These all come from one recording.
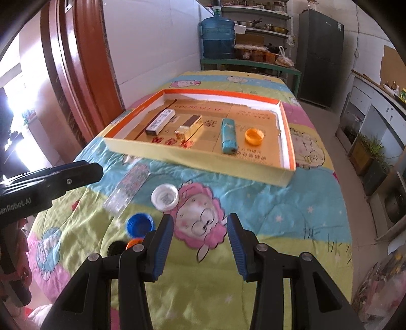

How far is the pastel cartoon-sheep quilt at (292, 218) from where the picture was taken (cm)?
15.4

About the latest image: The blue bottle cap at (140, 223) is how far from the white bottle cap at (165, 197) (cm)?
4.2

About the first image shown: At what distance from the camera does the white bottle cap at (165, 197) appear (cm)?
17.8

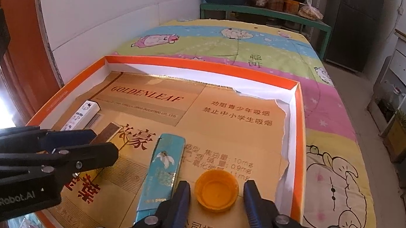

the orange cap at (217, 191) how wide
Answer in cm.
3.0

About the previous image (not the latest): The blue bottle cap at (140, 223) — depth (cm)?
15.6

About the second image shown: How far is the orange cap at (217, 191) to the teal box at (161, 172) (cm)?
4.2

